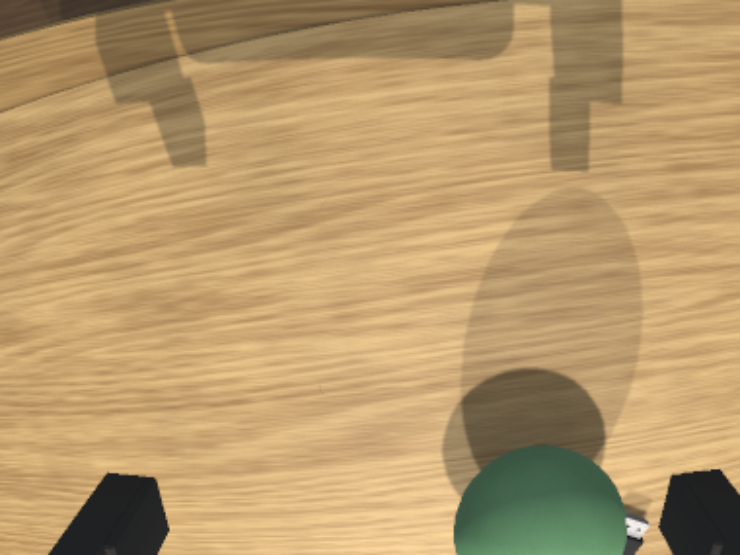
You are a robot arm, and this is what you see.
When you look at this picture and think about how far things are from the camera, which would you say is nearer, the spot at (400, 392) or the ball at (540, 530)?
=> the ball at (540, 530)
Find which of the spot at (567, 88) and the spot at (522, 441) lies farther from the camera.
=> the spot at (522, 441)
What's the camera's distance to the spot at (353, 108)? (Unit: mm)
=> 209mm
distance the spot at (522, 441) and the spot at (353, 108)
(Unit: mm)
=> 147mm
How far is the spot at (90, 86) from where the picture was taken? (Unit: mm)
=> 216mm
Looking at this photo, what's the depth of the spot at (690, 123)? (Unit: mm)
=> 196mm
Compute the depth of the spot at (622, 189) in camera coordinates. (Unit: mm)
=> 206mm
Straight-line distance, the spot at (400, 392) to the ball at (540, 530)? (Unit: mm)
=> 80mm
